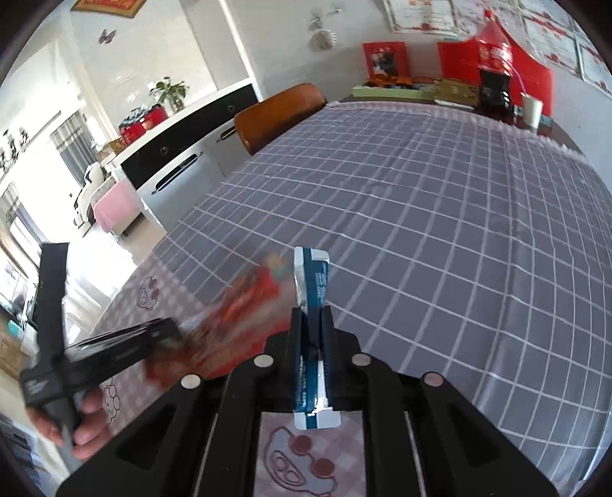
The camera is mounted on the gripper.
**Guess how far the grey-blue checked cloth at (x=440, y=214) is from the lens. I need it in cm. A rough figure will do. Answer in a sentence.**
The grey-blue checked cloth at (x=440, y=214) sits 24 centimeters from the camera.

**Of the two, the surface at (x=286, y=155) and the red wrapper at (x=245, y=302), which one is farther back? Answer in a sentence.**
Of the two, the surface at (x=286, y=155) and the red wrapper at (x=245, y=302), the farther is the surface at (x=286, y=155).

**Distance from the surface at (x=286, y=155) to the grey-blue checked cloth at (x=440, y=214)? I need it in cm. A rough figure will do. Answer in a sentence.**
Between the grey-blue checked cloth at (x=440, y=214) and the surface at (x=286, y=155), the distance is 32 centimeters.

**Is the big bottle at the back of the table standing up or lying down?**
Standing upright

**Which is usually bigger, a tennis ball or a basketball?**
A basketball

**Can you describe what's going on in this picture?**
A black gripper is holding a slim blue-and-white packet above a cloth-covered table, while a second gripper on the left, held by a hand, is next to a blurred red item. At the far end of the table are a large bottle with a red label, a cup and some red items. A cabinet, a brown chair and a bright area with curtains are in the background.

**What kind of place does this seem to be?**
It looks like a room in a home, with a large table covered in checked cloth.

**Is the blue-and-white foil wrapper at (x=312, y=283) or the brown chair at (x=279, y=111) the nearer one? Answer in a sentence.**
Of the blue-and-white foil wrapper at (x=312, y=283) and the brown chair at (x=279, y=111), nearest the camera position is the blue-and-white foil wrapper.

